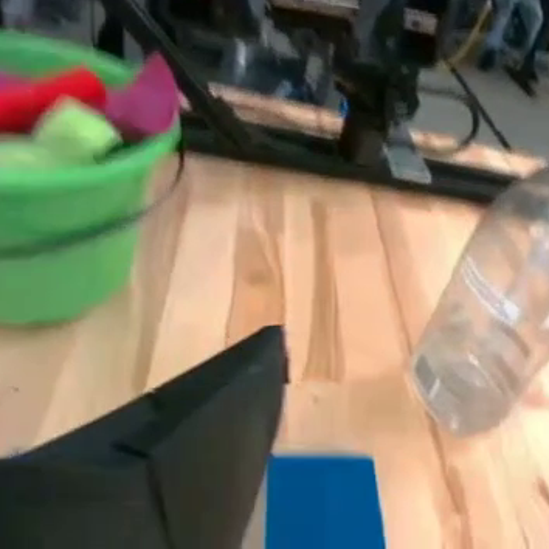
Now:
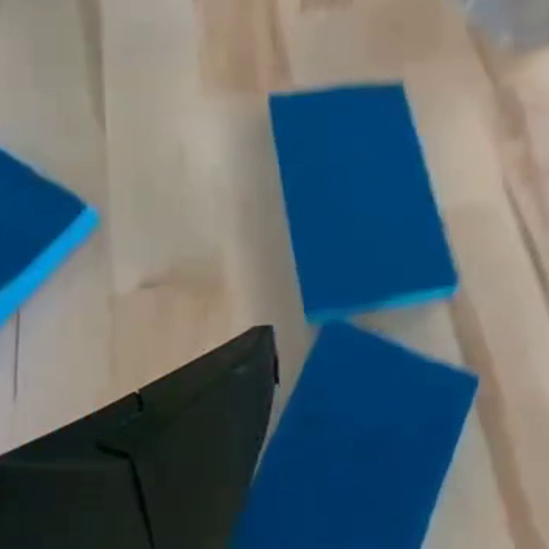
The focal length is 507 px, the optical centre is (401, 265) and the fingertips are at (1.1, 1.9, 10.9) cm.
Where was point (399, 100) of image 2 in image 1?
[369, 471]
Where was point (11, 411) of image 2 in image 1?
out of view
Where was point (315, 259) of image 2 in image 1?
out of view
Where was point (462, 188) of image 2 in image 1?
out of view
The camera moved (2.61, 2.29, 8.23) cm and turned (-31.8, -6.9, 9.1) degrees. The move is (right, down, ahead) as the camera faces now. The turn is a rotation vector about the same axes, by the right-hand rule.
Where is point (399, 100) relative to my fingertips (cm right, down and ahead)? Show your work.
Same point in image 1: (369, 471)
Lens distortion: small
Without the rotation = (369, 471) rotated by (31.8, 6.9, -9.1) degrees = (441, 177)
Disparity in y = 177 - 100 = 77 px
Pixels from centre = 177 - 265 = -88 px
Depth = (focal length · move down - pixels from centre · move ahead) / disparity = (507 · 2.29 - (-88) · 8.23) / 77 = (1161.03 - (-724.24)) / 77 = 1885.27 / 77 = 24.5 cm
Right of the camera = (x - centre x) · depth / focal length = (399 - 401) · 24.5 / 507 = -0.1 cm
Down from the camera = (y - centre y) · depth / focal length = (100 - 265) · 24.5 / 507 = -8.0 cm
Offset = (right, down, depth) - fingertips = (-0.1, -8.0, 24.5) - (1.1, 1.9, 10.9) = (-1.2, -9.9, 13.6) cm
Would closing now pinch that exact spot? no
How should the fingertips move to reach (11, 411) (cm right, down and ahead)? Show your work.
Same point in image 1: out of view, so can't triangulate
Depth by eye ≈ 18.1 cm
Right of the camera ≈ -14.2 cm
Down from the camera ≈ 5.3 cm
Offset = (right, down, depth) - fingertips = (-14.2, 5.3, 18.1) - (1.1, 1.9, 10.9) = (-15.3, 3.4, 7.2) cm
Would closing now pinch that exact spot? no
